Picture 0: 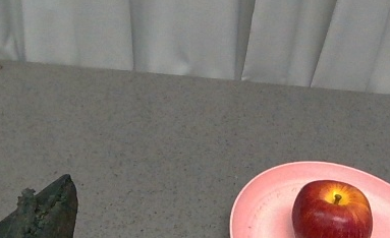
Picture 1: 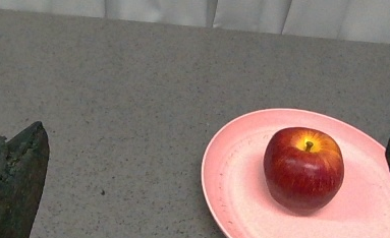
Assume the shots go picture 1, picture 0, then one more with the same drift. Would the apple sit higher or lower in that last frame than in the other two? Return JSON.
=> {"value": "lower"}
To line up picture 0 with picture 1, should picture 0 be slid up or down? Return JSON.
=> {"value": "up"}
